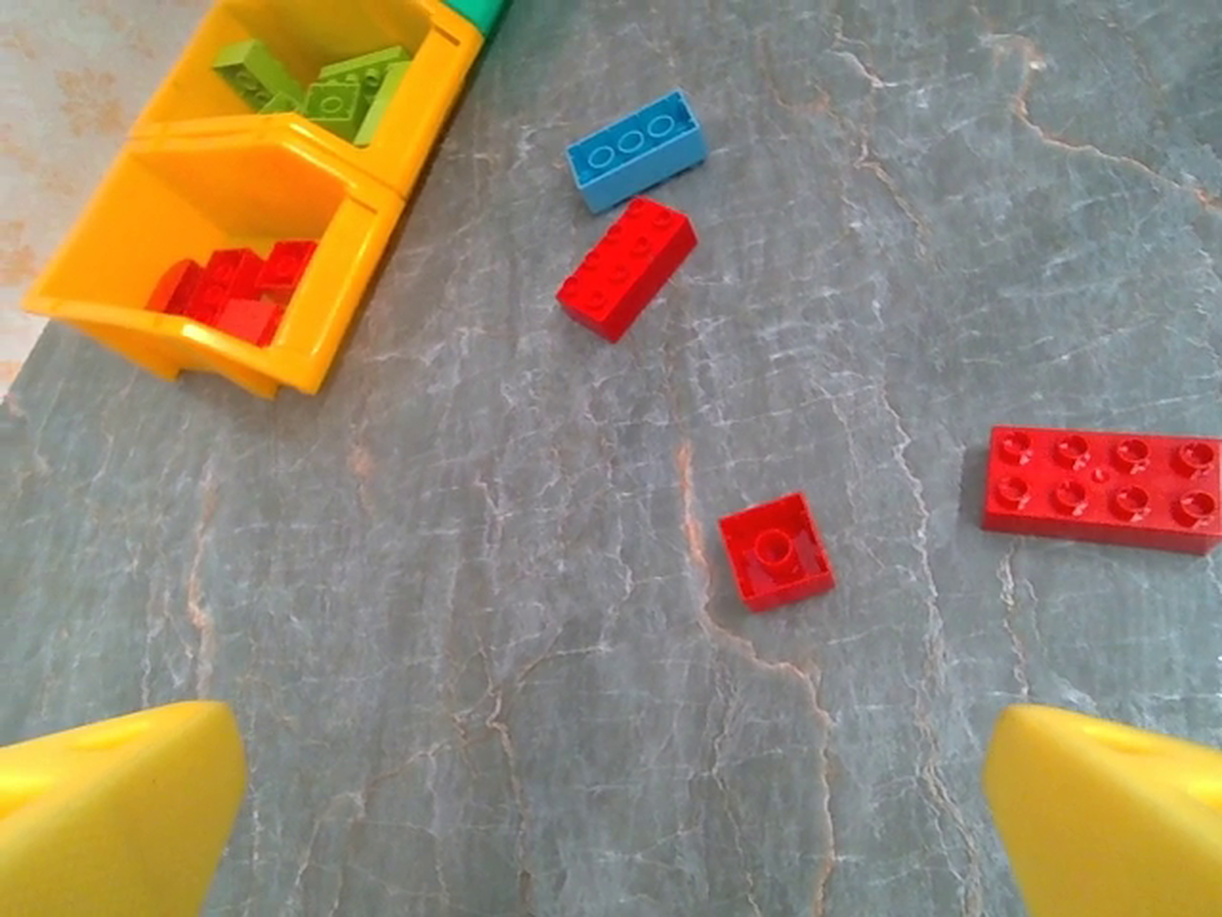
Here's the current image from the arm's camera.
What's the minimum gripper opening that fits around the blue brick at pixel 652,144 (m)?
Looks like 0.037 m.
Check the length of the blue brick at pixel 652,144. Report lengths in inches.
around 2.6 in
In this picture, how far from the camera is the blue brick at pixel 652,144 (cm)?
It's roughly 37.2 cm from the lens.
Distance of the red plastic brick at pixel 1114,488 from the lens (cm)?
It's 23.4 cm away.
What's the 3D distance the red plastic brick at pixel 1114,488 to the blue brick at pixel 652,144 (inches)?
Looks like 10.0 in.
